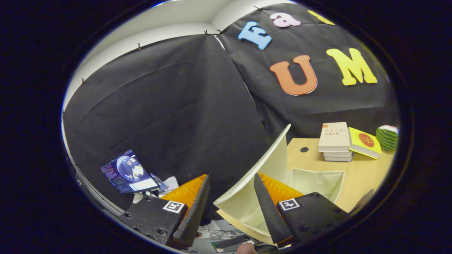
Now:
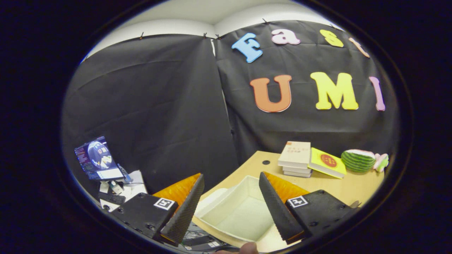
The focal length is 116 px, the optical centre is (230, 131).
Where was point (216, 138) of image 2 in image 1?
[249, 131]
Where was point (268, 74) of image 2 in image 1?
[286, 57]
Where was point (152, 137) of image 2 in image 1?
[182, 140]
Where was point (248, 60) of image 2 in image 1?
[260, 47]
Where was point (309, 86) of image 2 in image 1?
[330, 63]
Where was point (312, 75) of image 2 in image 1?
[328, 52]
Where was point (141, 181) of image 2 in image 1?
[177, 186]
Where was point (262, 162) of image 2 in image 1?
[300, 150]
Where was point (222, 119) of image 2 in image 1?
[251, 110]
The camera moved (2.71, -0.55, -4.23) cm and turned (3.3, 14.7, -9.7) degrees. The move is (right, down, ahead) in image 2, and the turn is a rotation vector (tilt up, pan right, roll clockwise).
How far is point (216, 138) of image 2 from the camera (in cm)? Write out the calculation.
In image 1: (249, 131)
Lens distortion: small
With the camera's turn undone = (249, 131) rotated by (-3.3, -14.7, 9.7) degrees = (218, 138)
Parallax in x = 218 − 216 = 2 px, too small to triangulate
Depth by eye ≈ 100.0 cm
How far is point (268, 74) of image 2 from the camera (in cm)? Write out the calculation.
In image 1: (286, 57)
Lens distortion: too large to triangulate
Depth by eye ≈ 72.8 cm
